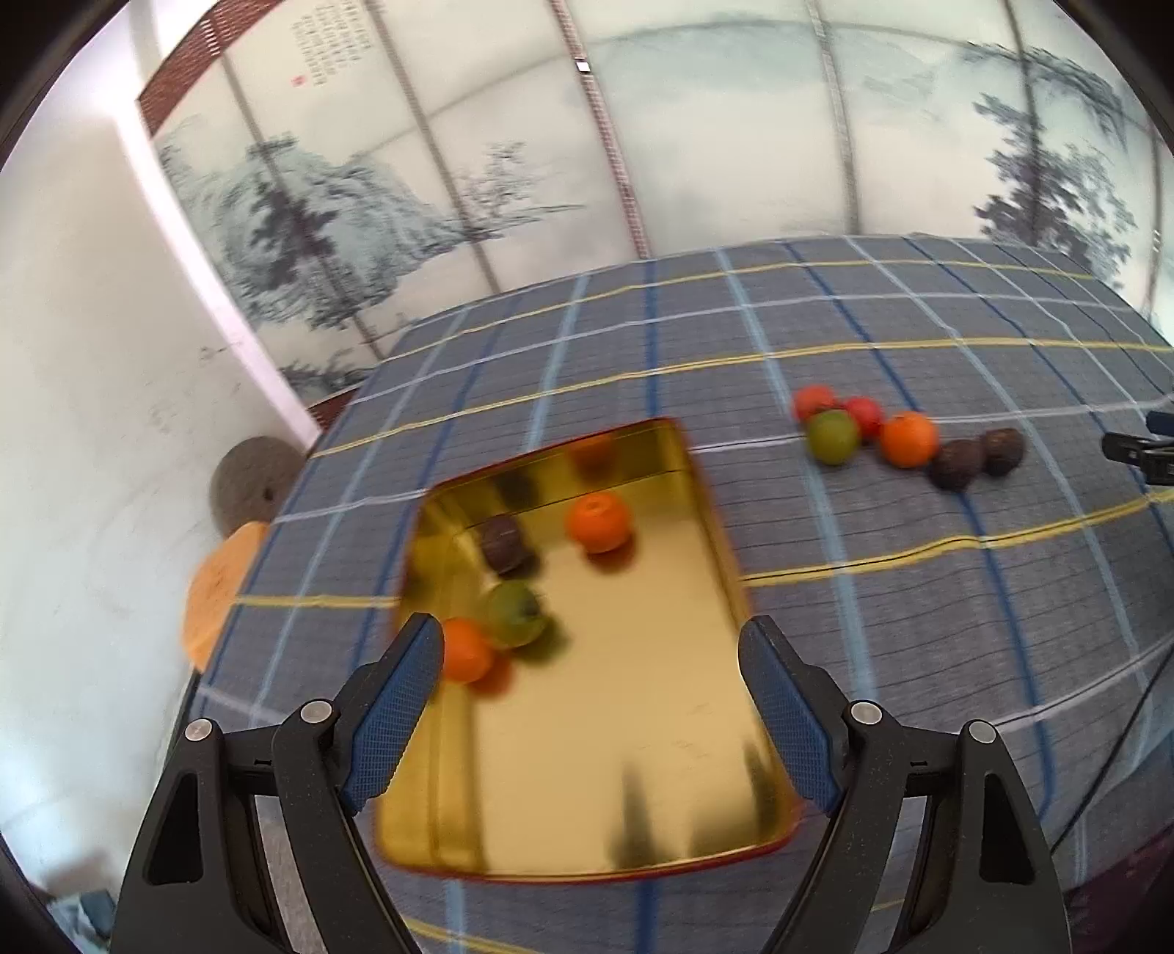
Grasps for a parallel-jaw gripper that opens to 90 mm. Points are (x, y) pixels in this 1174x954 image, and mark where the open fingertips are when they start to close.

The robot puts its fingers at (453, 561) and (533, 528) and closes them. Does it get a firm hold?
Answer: No

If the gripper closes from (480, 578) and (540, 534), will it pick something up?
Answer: Yes

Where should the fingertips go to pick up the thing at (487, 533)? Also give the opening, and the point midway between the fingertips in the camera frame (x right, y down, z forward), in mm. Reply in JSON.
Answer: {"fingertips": [[471, 564], [548, 547]], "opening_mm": 56, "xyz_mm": [-52, 39, 291]}

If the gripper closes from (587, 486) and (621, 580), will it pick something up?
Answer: No

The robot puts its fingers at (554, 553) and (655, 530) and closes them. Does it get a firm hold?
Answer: Yes

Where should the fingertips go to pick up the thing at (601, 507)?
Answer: [[541, 542], [667, 514]]

